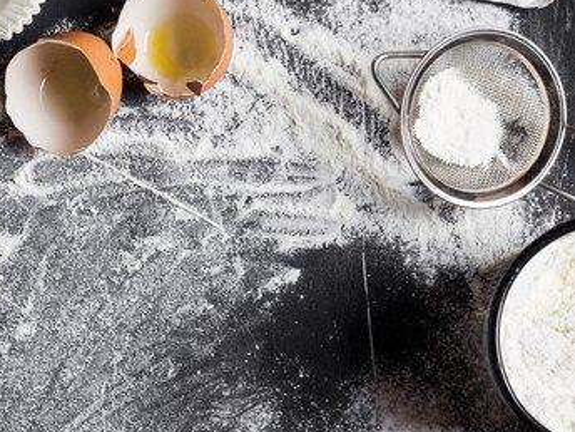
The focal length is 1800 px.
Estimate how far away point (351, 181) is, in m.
0.738
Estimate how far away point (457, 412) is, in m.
0.732
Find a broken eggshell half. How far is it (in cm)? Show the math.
Pixel: (64, 91)
Opposite edges: (30, 143), (97, 37)
Size in pixels = √((97 − 30)² + (143 − 37)²) = 125 px
Physical size ≈ 5.0 cm
Distance = focal length × physical size ÷ size in pixels = 1800 × 5.0 ÷ 125 = 72.0 cm
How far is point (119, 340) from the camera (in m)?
0.741
